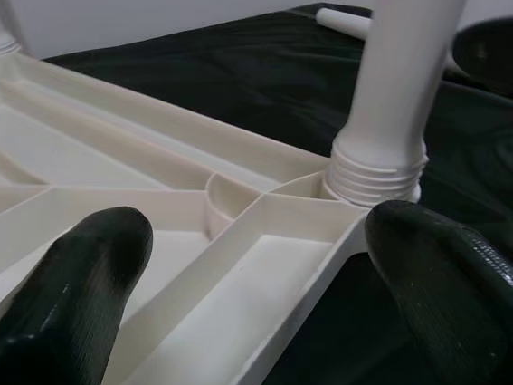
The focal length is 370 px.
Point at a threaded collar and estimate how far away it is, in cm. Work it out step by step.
Location: (378, 172)
Edge pixels: (326, 170), (418, 185)
Size in pixels = sqrt((418 - 326)**2 + (185 - 170)**2) = 93 px
Physical size ~ 5.0 cm
Depth = focal length * physical size / size in pixels = 370 * 5.0 / 93 = 19.9 cm
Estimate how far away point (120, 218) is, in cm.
9.1
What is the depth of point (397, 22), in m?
0.161
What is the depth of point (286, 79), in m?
0.437
